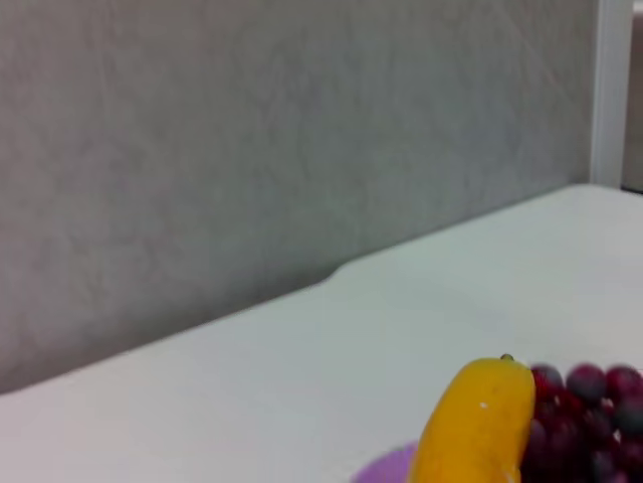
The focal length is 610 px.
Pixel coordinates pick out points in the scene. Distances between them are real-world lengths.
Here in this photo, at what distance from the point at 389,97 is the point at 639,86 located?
4.676ft

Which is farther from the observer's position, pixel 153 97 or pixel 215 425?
pixel 153 97

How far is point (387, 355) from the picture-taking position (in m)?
0.507

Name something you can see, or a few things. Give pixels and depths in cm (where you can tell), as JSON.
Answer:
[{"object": "banana", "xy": [478, 422]}, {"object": "grape", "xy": [579, 411], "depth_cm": 25.7}]

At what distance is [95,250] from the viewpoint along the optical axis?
0.543 meters

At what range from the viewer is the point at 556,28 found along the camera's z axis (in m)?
0.746

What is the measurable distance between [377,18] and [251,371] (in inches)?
14.58

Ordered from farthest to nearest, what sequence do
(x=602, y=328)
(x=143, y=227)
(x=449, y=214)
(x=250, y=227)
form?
1. (x=449, y=214)
2. (x=250, y=227)
3. (x=143, y=227)
4. (x=602, y=328)

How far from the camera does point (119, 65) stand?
1.684 ft

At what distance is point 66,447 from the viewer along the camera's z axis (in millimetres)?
450

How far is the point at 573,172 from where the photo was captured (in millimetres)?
837

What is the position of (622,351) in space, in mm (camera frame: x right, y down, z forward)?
(236, 82, 474)

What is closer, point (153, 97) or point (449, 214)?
point (153, 97)

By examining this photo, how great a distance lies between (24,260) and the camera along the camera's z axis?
20.17 inches

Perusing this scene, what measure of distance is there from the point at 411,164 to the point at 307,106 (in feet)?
0.499

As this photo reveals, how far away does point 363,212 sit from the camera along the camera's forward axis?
2.238 ft

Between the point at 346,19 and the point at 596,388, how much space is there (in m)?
0.452

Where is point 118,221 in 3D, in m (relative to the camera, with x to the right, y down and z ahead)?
(-0.175, -0.020, 0.546)
